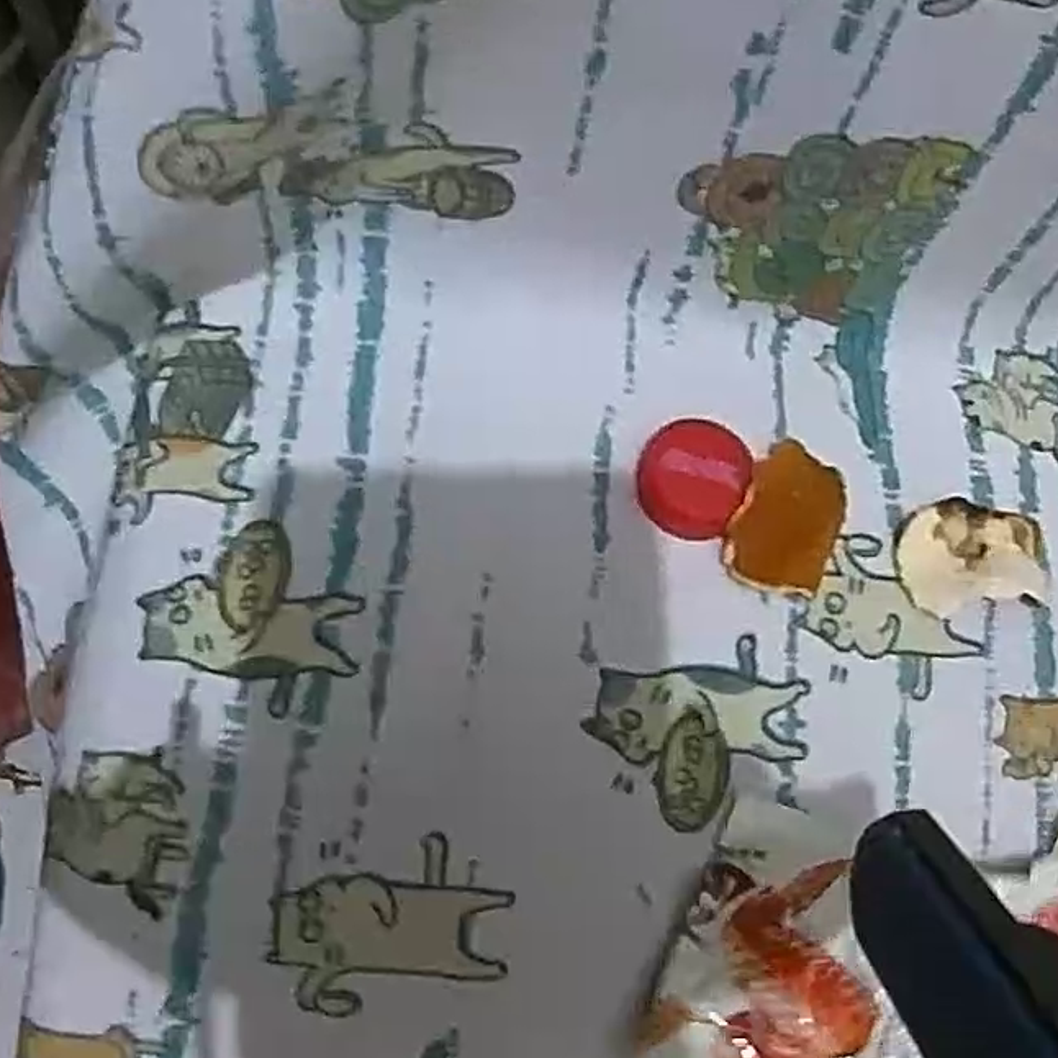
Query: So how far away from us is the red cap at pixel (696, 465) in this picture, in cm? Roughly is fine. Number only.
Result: 24
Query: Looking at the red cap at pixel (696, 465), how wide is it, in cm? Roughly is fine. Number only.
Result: 3
